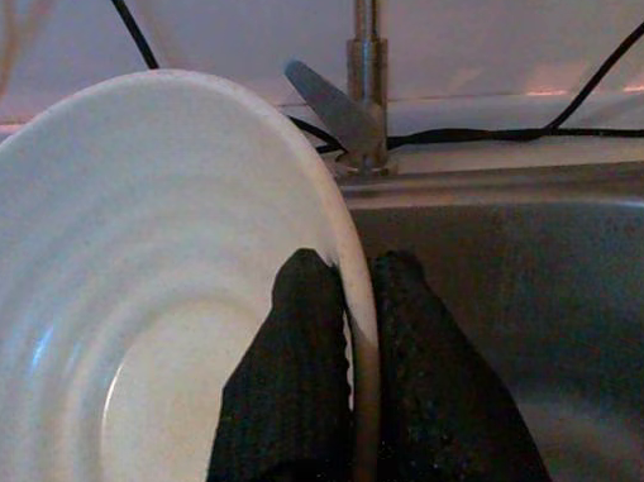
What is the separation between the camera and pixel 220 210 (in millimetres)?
142

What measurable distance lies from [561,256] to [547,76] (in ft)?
0.493

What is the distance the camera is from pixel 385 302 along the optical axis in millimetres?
78

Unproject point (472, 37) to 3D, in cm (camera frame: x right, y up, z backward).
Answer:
(11.3, 15.4, -37.8)

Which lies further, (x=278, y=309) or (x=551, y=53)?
(x=551, y=53)

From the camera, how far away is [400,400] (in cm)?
6.5

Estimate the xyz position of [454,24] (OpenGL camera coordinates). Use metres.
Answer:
(0.099, 0.161, -0.373)

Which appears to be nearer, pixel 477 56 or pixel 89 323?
pixel 89 323

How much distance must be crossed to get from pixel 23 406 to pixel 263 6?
0.988 ft

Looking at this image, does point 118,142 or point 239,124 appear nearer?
point 239,124

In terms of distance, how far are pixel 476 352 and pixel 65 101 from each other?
0.128m

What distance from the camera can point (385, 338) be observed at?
0.074 m

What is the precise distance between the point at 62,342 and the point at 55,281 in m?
0.020

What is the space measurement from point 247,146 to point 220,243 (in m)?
0.035

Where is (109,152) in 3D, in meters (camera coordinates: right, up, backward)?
(-0.063, 0.026, -0.148)

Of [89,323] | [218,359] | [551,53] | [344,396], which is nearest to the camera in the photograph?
[344,396]

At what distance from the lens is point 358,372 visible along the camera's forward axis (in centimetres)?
7.3

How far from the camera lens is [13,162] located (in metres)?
0.150

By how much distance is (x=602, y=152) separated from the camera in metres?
0.367

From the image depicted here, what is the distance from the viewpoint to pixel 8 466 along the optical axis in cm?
15.1

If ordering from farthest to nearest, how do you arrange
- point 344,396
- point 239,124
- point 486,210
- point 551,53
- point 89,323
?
point 551,53 → point 486,210 → point 89,323 → point 239,124 → point 344,396

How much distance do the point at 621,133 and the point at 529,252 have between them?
0.141 m

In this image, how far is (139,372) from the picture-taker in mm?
155
